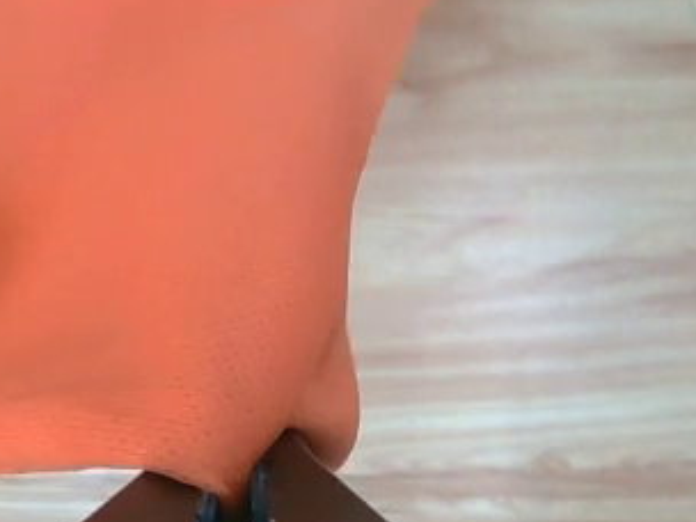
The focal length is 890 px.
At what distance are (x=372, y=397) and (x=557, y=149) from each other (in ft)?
0.451

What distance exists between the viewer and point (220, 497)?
102mm

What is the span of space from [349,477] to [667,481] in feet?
0.469

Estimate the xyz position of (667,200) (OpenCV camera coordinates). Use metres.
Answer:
(0.138, -0.026, 0.404)

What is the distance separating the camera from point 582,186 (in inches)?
15.90

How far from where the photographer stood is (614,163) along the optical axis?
1.322 feet

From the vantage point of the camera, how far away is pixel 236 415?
0.122 metres

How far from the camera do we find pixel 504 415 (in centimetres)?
41.2

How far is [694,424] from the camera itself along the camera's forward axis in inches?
16.17

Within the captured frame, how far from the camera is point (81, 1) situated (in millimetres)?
336

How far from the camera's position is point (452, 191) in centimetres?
40.5

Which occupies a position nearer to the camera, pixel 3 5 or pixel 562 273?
pixel 3 5

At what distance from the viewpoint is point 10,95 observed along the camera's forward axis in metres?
0.322

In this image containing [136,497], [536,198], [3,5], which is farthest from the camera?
[536,198]

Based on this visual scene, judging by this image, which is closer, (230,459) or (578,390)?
(230,459)

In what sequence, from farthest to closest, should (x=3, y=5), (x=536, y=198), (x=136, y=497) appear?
(x=536, y=198) > (x=3, y=5) > (x=136, y=497)

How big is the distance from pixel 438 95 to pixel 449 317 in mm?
99

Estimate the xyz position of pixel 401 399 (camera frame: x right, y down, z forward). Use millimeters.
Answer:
(24, 64, 412)

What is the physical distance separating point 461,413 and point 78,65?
0.226 m

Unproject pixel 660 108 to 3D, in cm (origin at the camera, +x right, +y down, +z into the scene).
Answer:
(13.3, -6.5, 40.1)

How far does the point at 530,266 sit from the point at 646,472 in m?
0.108

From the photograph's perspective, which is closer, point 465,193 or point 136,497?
point 136,497

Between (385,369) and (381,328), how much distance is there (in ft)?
0.063
